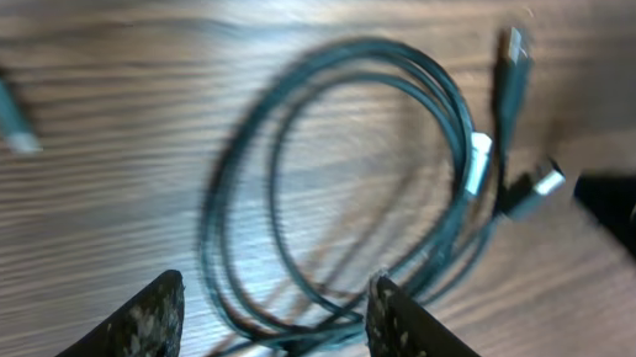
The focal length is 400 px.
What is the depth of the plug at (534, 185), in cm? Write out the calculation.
Physical size ≈ 3.6 cm
Edges: (503, 213), (557, 166)
Size in pixels = sqrt((557 - 503)^2 + (213 - 166)^2) = 72 px
Depth = focal length * physical size / size in pixels = 400 * 3.6 / 72 = 20.0 cm
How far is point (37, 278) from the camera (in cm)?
16.2
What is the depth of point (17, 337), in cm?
16.8
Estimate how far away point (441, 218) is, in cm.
20.1
